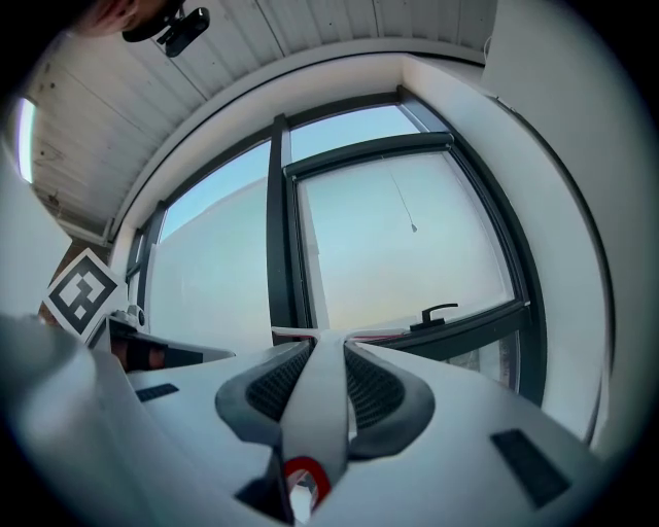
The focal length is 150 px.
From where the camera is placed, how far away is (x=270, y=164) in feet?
2.29

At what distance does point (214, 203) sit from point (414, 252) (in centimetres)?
124.2

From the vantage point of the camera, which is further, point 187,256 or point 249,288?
point 187,256

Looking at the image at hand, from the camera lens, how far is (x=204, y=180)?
1.12 meters

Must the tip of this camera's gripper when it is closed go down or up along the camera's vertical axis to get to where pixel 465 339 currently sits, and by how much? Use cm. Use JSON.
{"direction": "down", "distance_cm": 18.0}

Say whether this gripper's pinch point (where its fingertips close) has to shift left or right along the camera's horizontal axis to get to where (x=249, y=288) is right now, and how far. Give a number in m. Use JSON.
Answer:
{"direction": "left", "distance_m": 0.335}

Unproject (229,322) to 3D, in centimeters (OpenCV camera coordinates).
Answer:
(-45.7, 26.1, 63.0)

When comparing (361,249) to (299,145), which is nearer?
(361,249)

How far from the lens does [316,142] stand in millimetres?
818

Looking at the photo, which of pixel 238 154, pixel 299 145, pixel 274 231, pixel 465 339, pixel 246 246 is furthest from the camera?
pixel 238 154

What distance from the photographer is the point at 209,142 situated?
0.90m

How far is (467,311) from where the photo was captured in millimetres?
437

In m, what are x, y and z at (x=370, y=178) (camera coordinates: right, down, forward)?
(0.199, -0.415, 0.665)

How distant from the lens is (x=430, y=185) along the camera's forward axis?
0.58 m

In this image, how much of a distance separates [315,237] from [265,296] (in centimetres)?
32.6

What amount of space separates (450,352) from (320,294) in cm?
49.3

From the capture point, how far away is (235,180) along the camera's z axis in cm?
93.2

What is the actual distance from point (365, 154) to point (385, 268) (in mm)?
509

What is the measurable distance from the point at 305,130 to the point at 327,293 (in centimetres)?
114.2

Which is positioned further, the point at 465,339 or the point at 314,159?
the point at 314,159

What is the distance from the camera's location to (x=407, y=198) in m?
0.60

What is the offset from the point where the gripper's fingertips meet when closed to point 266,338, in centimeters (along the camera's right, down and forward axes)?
(-23.5, 22.9, 45.2)

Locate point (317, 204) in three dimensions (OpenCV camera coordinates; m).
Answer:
(-0.048, -0.291, 0.700)

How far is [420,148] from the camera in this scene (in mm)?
552

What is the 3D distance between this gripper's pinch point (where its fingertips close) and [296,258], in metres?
0.47

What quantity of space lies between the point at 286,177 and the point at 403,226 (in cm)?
56.9

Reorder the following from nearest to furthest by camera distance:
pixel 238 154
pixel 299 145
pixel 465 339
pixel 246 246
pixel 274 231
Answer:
1. pixel 465 339
2. pixel 274 231
3. pixel 246 246
4. pixel 299 145
5. pixel 238 154
